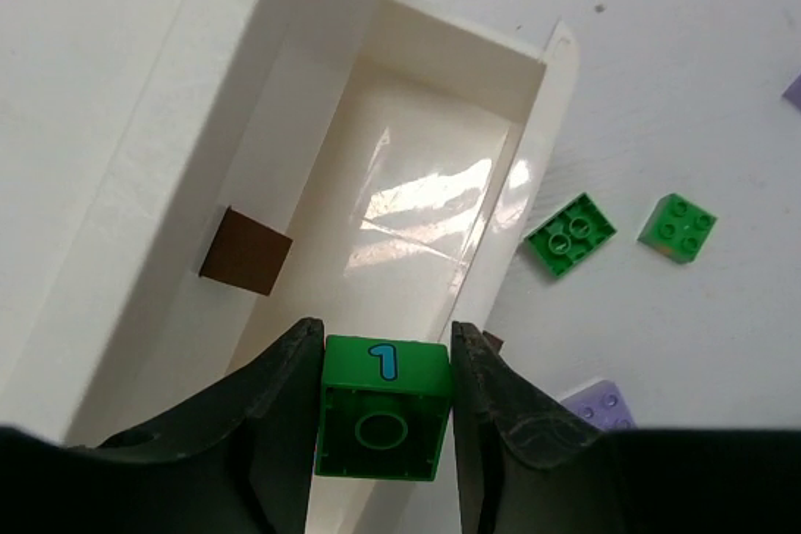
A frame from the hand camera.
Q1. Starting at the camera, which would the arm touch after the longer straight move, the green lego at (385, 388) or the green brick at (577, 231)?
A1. the green brick

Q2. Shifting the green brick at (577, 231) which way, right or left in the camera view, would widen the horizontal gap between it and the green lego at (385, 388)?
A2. right

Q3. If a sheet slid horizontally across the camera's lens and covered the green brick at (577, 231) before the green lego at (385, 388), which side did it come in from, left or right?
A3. right

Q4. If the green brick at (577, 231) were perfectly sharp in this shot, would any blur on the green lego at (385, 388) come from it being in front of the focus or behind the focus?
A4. in front of the focus

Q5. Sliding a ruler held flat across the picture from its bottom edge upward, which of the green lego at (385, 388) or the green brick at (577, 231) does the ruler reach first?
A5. the green lego

